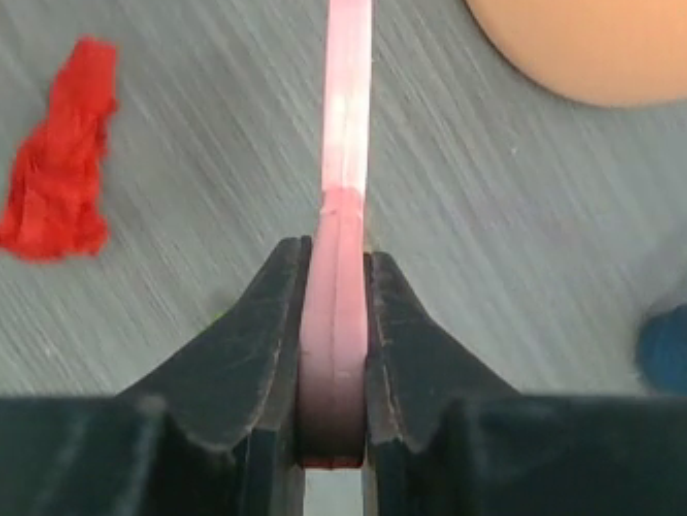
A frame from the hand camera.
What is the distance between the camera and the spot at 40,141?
approx. 32.8 centimeters

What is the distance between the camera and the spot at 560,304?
approx. 46.4 centimeters

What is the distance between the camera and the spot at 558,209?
approx. 46.7 centimeters

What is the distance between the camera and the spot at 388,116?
approx. 41.6 centimeters

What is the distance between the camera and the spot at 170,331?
approx. 36.0 centimeters

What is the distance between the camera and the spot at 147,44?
approx. 35.9 centimeters

